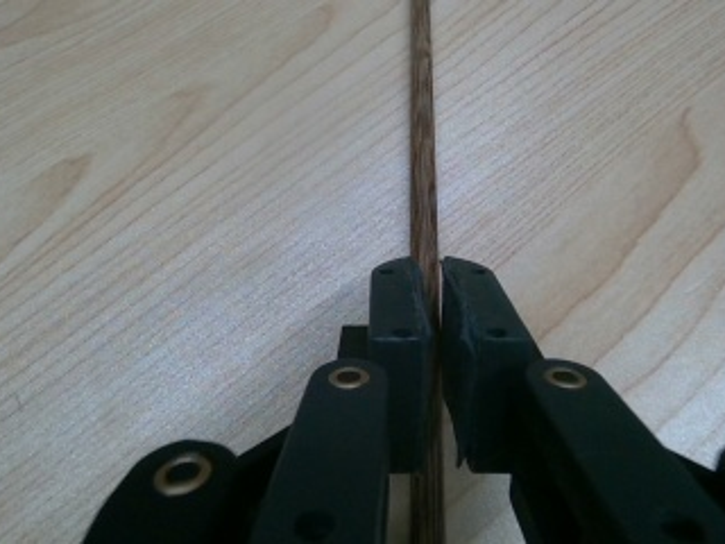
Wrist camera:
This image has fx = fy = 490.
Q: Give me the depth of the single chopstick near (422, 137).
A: 13.2 centimeters
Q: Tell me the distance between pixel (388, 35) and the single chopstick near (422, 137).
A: 3.8 centimeters
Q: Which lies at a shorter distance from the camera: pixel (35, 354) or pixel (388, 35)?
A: pixel (35, 354)
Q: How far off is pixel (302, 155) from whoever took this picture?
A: 13.1 centimeters
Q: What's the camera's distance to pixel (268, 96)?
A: 13.8 centimeters
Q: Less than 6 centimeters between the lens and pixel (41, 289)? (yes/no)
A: no
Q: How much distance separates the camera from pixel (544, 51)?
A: 14.2 centimeters
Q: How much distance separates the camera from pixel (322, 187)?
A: 12.7 centimeters
